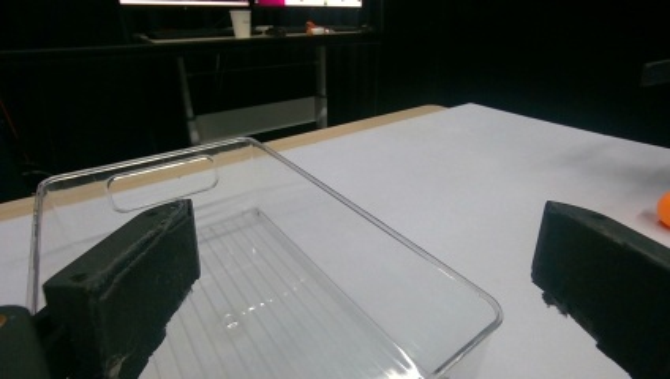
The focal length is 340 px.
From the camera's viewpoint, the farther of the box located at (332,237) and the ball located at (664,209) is the ball.
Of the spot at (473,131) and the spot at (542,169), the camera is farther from the spot at (473,131).
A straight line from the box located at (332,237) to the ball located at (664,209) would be 12.6 in long.
